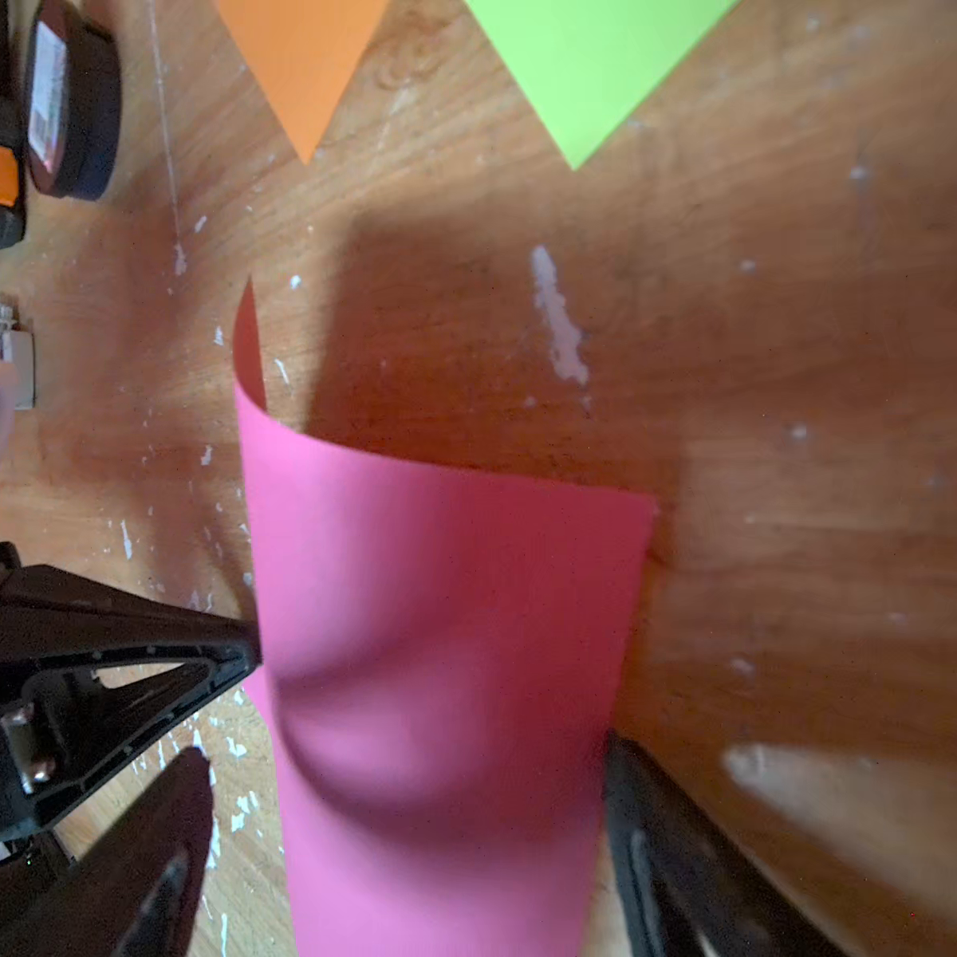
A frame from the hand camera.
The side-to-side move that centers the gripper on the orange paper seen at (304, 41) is 3.2 cm to the left.
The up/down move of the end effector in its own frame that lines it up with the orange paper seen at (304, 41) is 12.2 cm up.
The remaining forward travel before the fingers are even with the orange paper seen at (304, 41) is 13.1 cm.
